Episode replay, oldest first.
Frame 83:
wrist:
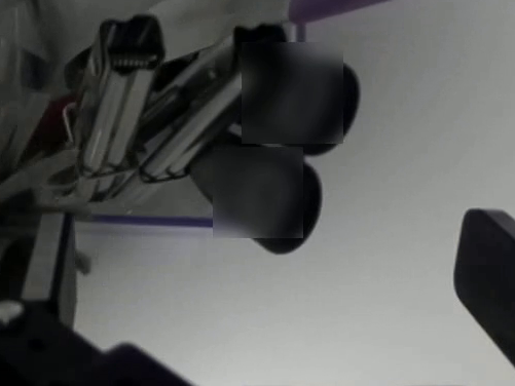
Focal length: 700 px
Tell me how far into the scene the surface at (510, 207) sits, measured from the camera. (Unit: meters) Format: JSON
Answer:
{"answer_m": 0.408}
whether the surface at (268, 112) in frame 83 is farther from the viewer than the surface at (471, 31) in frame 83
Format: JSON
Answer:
{"answer": false}
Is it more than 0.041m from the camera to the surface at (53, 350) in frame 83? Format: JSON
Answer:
{"answer": true}
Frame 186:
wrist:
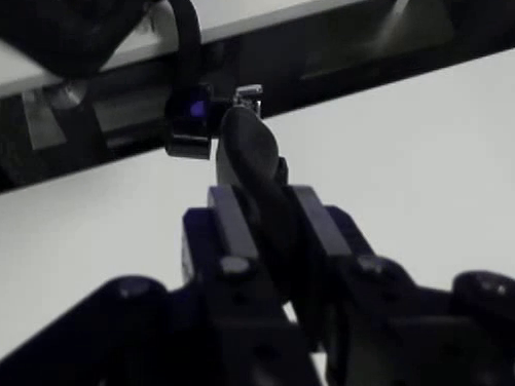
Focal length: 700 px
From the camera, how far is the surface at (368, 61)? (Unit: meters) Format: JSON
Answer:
{"answer_m": 1.039}
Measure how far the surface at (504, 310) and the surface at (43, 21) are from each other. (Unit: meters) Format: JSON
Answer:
{"answer_m": 0.390}
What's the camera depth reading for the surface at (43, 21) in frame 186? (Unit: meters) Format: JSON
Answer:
{"answer_m": 0.444}
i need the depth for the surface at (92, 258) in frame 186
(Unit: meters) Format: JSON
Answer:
{"answer_m": 0.487}
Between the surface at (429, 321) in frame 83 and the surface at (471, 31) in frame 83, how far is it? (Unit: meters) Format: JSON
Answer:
{"answer_m": 0.161}
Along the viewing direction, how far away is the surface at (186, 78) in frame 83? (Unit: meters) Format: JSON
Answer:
{"answer_m": 0.216}
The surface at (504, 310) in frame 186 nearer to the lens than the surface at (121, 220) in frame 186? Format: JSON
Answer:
{"answer": true}
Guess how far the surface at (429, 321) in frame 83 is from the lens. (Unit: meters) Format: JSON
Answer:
{"answer_m": 0.395}
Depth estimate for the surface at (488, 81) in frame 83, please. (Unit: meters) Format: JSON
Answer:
{"answer_m": 0.414}
